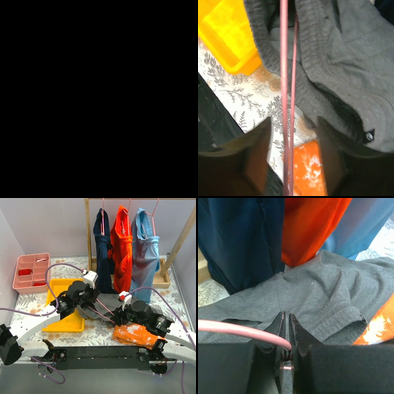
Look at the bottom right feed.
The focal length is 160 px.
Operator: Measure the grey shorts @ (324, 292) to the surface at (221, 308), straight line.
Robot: 193 mm.
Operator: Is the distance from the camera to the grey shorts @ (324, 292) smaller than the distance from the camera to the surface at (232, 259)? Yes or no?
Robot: No.
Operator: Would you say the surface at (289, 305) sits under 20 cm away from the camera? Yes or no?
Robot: No.
